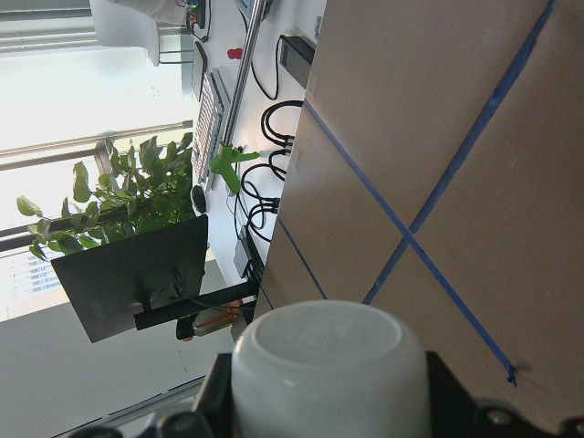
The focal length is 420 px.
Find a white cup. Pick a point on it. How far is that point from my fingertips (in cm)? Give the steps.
Where the fingertips would meet: pixel (325, 371), depth ≈ 16.0 cm
White cup: pixel (323, 367), depth ≈ 10.9 cm
Ahead = object depth - fingertip depth = 10.9 - 16.0 = -5.1 cm
Right of the fingertips ≈ -0.4 cm
Down from the fingertips ≈ -2.0 cm
Straight-line distance = √(ahead² + right² + down²) = √((-5.1)² + (-0.4)² + (-2.0)²) = 5.5 cm
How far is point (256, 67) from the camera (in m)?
0.839
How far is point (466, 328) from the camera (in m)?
0.402
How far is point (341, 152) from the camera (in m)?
0.517
